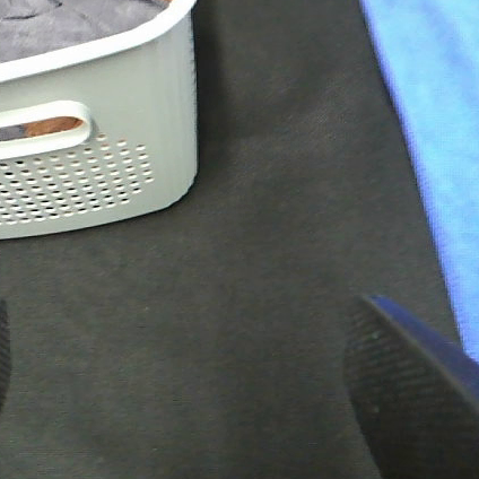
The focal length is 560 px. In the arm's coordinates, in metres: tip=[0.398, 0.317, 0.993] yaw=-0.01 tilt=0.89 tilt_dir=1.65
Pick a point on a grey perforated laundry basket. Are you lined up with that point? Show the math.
Grey perforated laundry basket: pixel (46, 135)
Spot straight below the gripper: (214, 449)
Offset right in the picture ~ -0.086 m
Offset up in the picture ~ 0.150 m
Picture right, in the arm's axes = (cos(yaw), sin(yaw)) = (cos(-0.01), sin(-0.01)) = (1.000, -0.010)
Picture up, in the arm's axes = (-sin(yaw), cos(yaw)) = (0.010, 1.000)
Move = offset right * picture right + offset up * picture up = -0.086 * (1.000, -0.010) + 0.150 * (0.010, 1.000) = (-0.084, 0.151) m
Target = tip + move = (0.398, 0.317) + (-0.084, 0.151) = (0.314, 0.468) m
Distance to move = sqrt((-0.084)**2 + 0.151**2) = 0.173 m
Lined up (within 0.02 m)? 0.173 >= 0.02, so no
